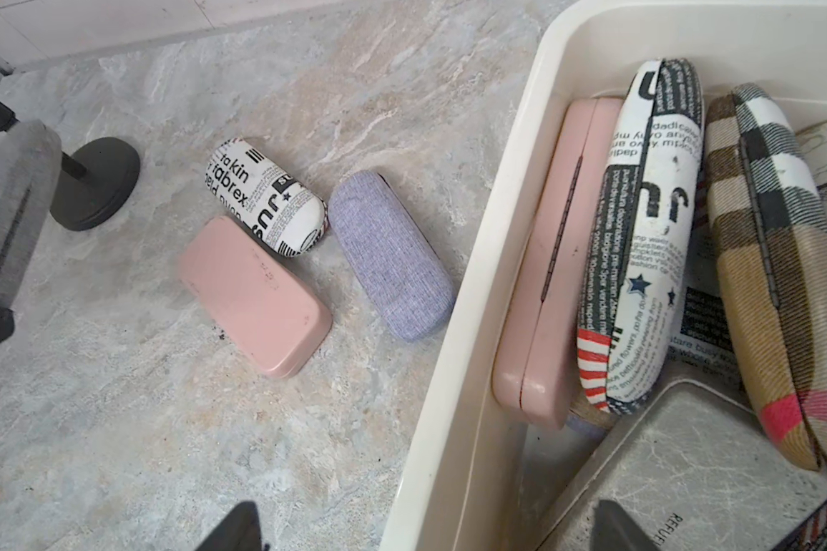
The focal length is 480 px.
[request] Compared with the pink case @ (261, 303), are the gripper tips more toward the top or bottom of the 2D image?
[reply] The gripper tips are nearer the bottom of the 2D image than the pink case @ (261, 303).
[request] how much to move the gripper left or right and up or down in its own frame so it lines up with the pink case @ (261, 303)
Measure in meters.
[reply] To line the gripper up with the pink case @ (261, 303) in its own frame, it should move 0.14 meters left and 0.13 meters down.
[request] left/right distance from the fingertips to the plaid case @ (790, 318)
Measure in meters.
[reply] In the left-right direction, the plaid case @ (790, 318) is displaced from the claw by 0.13 meters right.
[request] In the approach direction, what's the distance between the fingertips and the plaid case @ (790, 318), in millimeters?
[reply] Projected onto the approach axis, the distance from the fingertips to the plaid case @ (790, 318) comes to 80 millimeters.
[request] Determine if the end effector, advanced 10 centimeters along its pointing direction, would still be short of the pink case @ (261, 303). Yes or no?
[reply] Yes.
